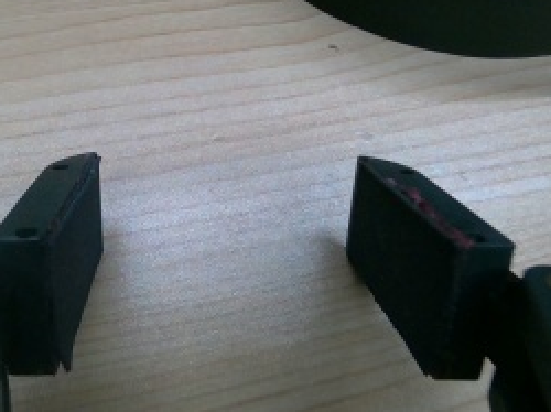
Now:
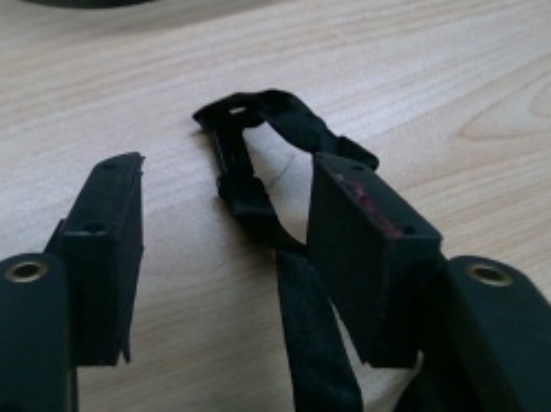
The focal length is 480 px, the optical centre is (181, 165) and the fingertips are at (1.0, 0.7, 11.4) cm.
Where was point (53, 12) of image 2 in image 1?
[421, 54]
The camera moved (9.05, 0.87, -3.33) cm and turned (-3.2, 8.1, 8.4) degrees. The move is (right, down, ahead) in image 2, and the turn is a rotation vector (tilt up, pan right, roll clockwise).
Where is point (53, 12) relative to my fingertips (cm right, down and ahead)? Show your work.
Match in image 1: (421, 54)
Lens distortion: small
Without the rotation = (421, 54) rotated by (3.2, -8.1, -8.4) degrees = (325, 4)
Parallax in x = 325 - 53 = 272 px
Pixels from centre = 325 - 181 = 144 px
Depth = (focal length * move right - pixels from centre * move ahead) / parallax = (480 * 9.05 - 144 * (-3.33)) / 272 = (4344 - (-479.52)) / 272 = 4823.52 / 272 = 17.7 cm
Right of the camera = (x - centre x) * depth / focal length = (53 - 181) * 17.7 / 480 = -4.7 cm
Down from the camera = (y - centre y) * depth / focal length = (12 - 165) * 17.7 / 480 = -5.6 cm
From the fingertips = (right, down, depth) - fingertips = (-4.7, -5.6, 17.7) - (1.0, 0.7, 11.4) = (-5.7, -6.3, 6.3) cm
Between the fingers? no
